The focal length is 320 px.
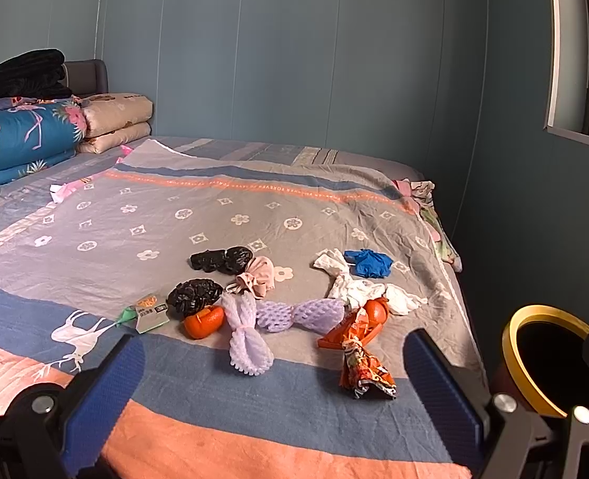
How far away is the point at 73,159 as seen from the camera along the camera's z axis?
1.417 meters

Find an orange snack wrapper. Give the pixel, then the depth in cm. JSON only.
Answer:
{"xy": [365, 369], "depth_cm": 34.3}

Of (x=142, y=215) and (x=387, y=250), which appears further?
(x=142, y=215)

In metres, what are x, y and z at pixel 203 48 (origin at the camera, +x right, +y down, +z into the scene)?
(-0.568, -1.249, 1.783)

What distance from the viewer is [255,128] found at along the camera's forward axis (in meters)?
1.940

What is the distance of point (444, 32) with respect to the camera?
4.622ft

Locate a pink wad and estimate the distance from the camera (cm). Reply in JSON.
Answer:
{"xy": [258, 276], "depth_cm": 56.8}

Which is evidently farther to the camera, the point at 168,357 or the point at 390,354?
the point at 390,354

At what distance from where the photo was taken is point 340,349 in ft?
1.457

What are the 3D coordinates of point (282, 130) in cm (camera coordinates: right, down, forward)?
(-6.5, -66.3, 190.5)

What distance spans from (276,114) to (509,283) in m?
1.553

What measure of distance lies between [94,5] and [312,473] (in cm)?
305.4

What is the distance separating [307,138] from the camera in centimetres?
189.0

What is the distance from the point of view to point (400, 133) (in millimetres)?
1733

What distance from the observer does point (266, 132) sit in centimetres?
193.4

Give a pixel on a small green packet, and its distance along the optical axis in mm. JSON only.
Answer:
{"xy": [148, 313], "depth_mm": 418}

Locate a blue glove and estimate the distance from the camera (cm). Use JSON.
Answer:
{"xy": [369, 262], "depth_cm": 63.2}

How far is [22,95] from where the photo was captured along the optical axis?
1020 millimetres

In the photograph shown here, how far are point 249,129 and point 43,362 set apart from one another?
1.854m

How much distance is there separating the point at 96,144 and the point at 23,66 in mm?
656

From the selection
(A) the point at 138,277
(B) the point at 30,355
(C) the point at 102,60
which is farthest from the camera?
(C) the point at 102,60

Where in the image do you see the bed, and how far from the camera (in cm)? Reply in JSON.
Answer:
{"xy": [220, 440], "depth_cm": 28.9}
